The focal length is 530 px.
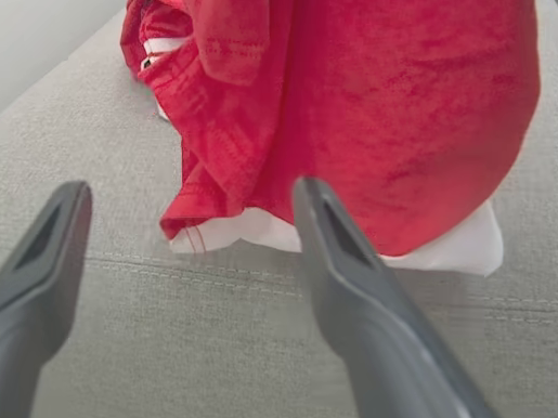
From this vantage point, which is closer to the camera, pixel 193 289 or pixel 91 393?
pixel 193 289

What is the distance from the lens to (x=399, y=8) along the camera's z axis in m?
0.18

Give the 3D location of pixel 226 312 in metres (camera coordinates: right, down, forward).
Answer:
(-0.029, 0.057, 0.299)

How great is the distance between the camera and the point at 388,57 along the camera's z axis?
7.64 inches

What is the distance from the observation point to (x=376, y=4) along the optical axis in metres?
0.19

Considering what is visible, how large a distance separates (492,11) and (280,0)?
71 mm

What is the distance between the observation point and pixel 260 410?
0.32 meters

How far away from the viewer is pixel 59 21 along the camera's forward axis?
0.96 metres

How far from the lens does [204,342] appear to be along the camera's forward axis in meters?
0.31

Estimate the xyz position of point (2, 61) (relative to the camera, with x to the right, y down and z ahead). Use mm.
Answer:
(-460, -247, 813)

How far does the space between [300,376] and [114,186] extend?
165mm

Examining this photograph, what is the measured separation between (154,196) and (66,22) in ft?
2.70

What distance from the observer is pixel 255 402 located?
0.31 m

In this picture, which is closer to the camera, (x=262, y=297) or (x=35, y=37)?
(x=262, y=297)

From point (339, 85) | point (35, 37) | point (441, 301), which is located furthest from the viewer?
point (35, 37)

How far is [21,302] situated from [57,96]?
1.409 ft

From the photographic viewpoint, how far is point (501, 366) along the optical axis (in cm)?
27.3

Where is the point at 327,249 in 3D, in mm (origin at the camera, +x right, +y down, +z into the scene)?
(7, 6, 86)

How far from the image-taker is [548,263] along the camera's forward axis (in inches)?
11.06

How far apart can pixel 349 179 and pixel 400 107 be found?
1.40 inches

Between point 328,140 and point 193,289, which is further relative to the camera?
point 193,289

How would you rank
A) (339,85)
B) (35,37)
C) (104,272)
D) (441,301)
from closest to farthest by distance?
(339,85), (441,301), (104,272), (35,37)

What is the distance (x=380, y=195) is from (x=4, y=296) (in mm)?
168
